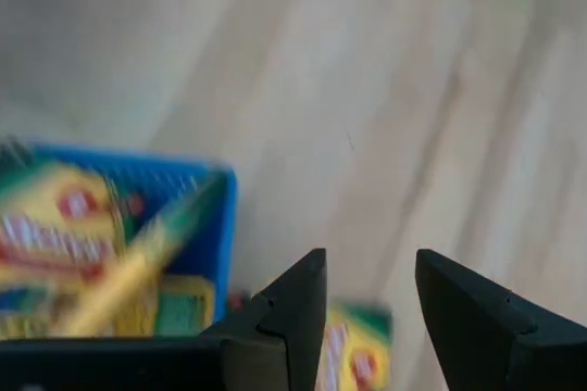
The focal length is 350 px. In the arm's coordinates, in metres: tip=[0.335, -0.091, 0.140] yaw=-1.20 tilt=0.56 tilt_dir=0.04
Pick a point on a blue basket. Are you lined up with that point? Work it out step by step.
Blue basket: at (162, 177)
Going straight down, the gripper lands at: (315, 261)
Gap right in the image ≈ -0.092 m
Gap up in the image ≈ 0.045 m
Image right, in the arm's axes = (cos(yaw), sin(yaw)) = (cos(-1.20), sin(-1.20)) = (0.362, -0.932)
Image up, in the arm's axes = (-sin(yaw), cos(yaw)) = (0.932, 0.362)
Move = gap right × image right + gap up × image up = -0.092 × (0.362, -0.932) + 0.045 × (0.932, 0.362) = (0.009, 0.102) m
Goal = tip + move = (0.335, -0.091) + (0.009, 0.102) = (0.344, 0.011) m
Length of the move = √(0.009² + 0.102²) = 0.102 m
Lined up (within 0.02 m)? 0.102 ≥ 0.02, so no
